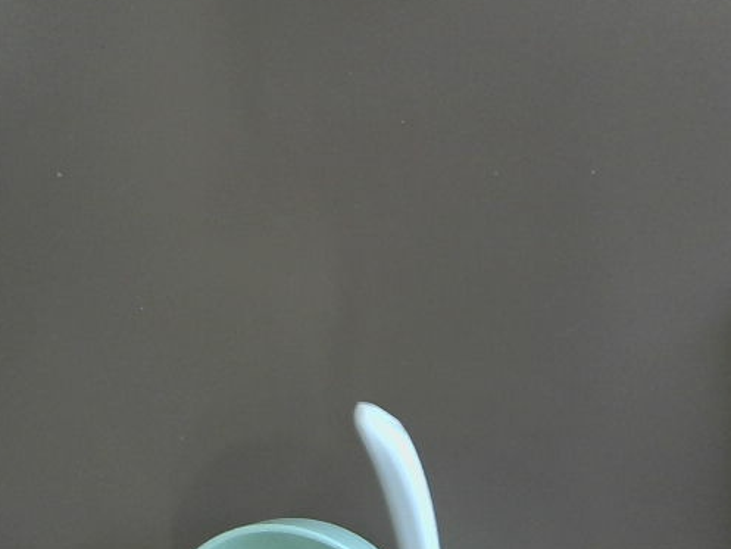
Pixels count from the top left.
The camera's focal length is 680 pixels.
| measured depth of the surface at <567, 84> | 12.3 inches |
| distance from camera to the surface at <356, 41> | 13.5 inches |
| the surface at <534, 261> depth | 12.5 inches |
| the surface at <689, 502> z-depth | 11.8 inches |
| direct distance the surface at <381, 66>–the surface at <689, 502> | 9.7 inches |
| depth to the surface at <381, 66> | 13.4 inches |
